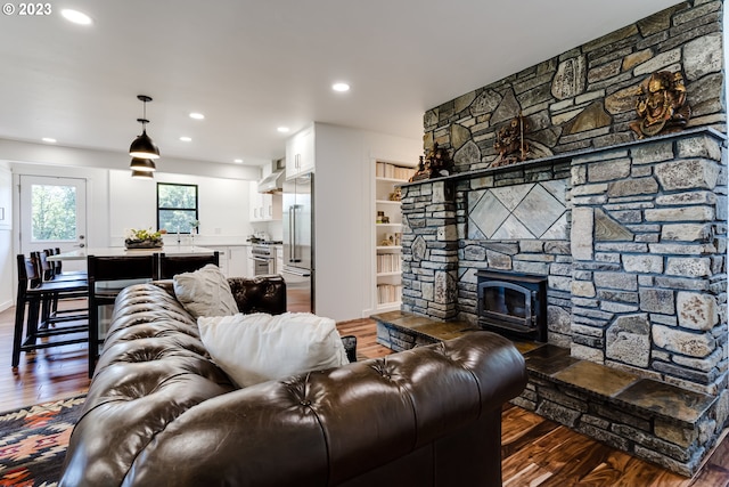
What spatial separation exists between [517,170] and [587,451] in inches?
80.9

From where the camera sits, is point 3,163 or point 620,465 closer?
point 620,465

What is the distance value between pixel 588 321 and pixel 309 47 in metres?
2.76

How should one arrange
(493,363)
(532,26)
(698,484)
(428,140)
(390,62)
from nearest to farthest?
(493,363)
(698,484)
(532,26)
(390,62)
(428,140)

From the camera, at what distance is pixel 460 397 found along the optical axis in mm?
1003

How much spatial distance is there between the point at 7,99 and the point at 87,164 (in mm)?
2150

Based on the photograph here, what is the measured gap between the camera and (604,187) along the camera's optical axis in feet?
7.52

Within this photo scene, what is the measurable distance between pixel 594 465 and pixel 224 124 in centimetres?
475

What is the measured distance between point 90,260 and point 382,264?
328 cm

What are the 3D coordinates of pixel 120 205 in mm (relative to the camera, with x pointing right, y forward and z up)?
(-4682, 6809, 720)

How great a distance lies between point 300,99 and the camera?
3.66m

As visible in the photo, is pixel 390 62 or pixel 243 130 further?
pixel 243 130

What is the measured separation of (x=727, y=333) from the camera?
7.00 feet

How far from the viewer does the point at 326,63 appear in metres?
2.89

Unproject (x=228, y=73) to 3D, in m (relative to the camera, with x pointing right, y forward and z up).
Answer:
(-1.17, 3.05, 1.46)

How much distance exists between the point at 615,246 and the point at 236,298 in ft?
8.83

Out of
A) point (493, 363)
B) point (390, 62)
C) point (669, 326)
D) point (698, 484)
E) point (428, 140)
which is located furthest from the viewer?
point (428, 140)

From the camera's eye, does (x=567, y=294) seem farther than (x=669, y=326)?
Yes

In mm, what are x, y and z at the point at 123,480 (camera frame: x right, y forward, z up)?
(-387, 571, -381)

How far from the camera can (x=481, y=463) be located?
1191 mm

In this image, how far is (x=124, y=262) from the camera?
2.90 m

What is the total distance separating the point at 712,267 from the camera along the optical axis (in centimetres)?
195

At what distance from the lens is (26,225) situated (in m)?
5.88
